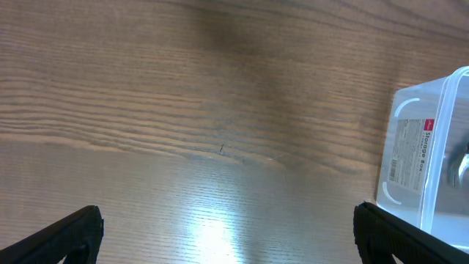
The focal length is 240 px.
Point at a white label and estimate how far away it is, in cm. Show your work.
Location: (414, 131)
Endpoints: (404, 187), (416, 119)
Apparent span = √((416 - 404)² + (187 - 119)²) = 69 px
Real span ≈ 7.4 cm
Distance from the camera = focal length · real span / apparent span = 240 · 7.4 / 69 = 25.7 cm
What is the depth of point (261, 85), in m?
0.315
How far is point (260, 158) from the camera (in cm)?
32.0
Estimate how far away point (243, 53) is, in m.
0.312
